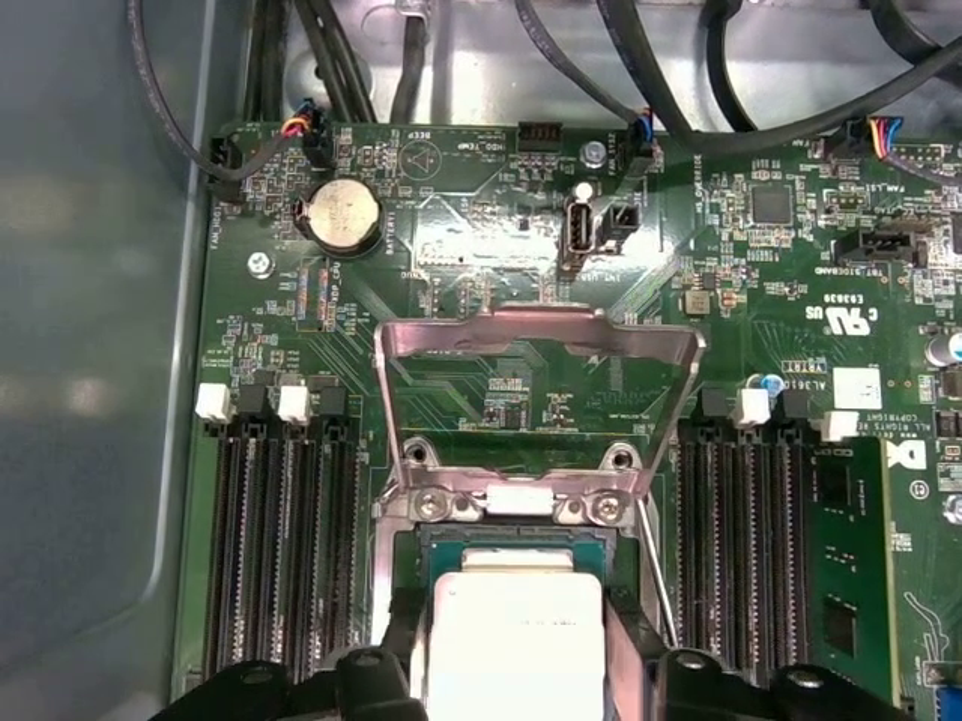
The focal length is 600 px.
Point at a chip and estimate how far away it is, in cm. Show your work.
Position in the image: (770, 199)
Edges: (752, 205), (791, 205)
Size in the image = 791 - 752 = 39 px
True size ≈ 1.1 cm
Distance = focal length · true size / size in the image = 600 · 1.1 / 39 = 16.9 cm
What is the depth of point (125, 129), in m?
0.135
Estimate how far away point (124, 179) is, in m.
0.135
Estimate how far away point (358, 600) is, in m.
0.157
